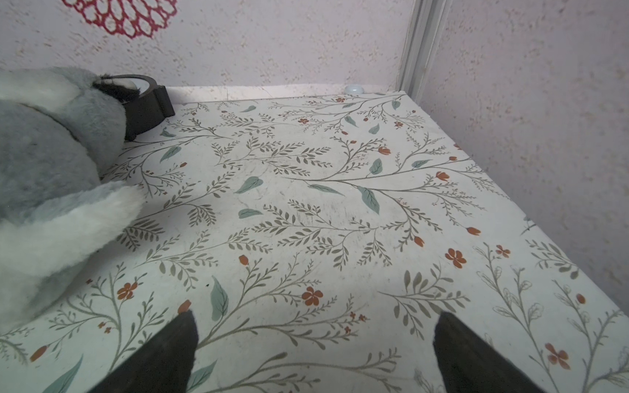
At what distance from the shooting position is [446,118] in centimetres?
39.8

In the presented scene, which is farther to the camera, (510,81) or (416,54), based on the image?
(416,54)

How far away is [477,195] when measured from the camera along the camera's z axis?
0.268 metres

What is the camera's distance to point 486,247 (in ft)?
0.734

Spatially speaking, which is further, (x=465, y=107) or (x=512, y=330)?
(x=465, y=107)

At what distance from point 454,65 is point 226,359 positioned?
1.460 ft

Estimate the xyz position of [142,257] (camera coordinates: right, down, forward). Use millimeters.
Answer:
(-145, 47, 210)

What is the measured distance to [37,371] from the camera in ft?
0.524

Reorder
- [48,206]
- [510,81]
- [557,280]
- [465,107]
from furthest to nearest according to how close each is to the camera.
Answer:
[465,107]
[510,81]
[557,280]
[48,206]

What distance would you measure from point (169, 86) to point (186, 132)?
151mm

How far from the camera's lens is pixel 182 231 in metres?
0.228

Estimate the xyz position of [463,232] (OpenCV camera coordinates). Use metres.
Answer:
(0.143, 0.031, 0.235)

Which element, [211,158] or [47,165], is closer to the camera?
[47,165]

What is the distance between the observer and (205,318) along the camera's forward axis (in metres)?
0.181

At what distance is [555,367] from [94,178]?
1.118 ft

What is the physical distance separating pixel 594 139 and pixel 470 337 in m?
0.265

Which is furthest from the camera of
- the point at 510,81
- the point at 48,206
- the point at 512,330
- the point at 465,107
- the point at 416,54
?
the point at 416,54

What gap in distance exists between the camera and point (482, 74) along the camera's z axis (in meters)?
0.324

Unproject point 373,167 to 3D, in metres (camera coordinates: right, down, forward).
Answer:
(0.073, -0.034, 0.300)

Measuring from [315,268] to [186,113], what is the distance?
1.016ft

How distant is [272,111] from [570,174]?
1.206 ft

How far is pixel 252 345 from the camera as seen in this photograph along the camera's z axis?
0.171 m

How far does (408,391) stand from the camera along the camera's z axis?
15.4 centimetres
